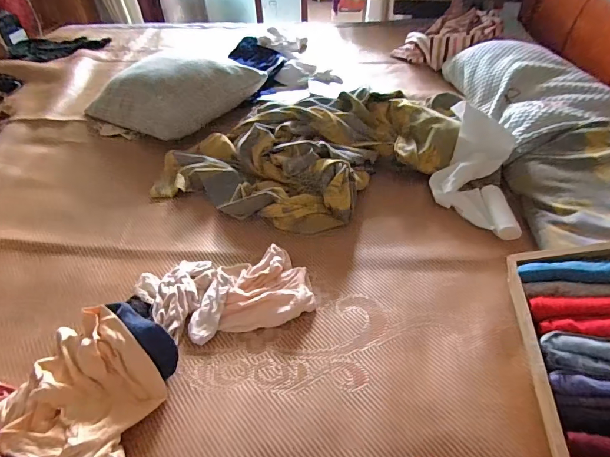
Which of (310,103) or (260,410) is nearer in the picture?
(260,410)

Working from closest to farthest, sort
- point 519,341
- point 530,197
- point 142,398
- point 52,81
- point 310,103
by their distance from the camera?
point 142,398 → point 519,341 → point 530,197 → point 310,103 → point 52,81

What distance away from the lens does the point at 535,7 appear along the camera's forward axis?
1662mm

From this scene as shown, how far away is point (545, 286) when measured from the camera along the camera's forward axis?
60.0 centimetres

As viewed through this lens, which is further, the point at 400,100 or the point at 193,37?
the point at 193,37

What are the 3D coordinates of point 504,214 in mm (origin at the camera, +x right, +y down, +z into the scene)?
(410, -28, 799)

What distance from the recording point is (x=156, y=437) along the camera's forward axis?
1.771 feet

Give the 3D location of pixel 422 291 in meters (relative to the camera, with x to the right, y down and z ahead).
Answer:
(0.215, 0.116, 0.712)

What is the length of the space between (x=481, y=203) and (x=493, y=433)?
18.20 inches

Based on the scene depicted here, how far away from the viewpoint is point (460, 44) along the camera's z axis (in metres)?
1.327

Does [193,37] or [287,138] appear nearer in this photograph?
[287,138]

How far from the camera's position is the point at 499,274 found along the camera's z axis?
0.711 meters

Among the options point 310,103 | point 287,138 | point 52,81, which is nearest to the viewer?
point 287,138

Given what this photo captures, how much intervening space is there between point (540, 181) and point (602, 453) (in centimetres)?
54.9

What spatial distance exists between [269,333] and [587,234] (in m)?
0.596

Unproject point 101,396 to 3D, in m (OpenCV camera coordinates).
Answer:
(-0.282, 0.233, 0.540)

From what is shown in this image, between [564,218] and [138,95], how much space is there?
108.7cm

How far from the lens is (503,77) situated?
3.556ft

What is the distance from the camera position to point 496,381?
587mm

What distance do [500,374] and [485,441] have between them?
0.346 ft

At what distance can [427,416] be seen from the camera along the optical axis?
0.557 meters

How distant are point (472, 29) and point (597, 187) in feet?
2.840

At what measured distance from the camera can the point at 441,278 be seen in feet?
2.395
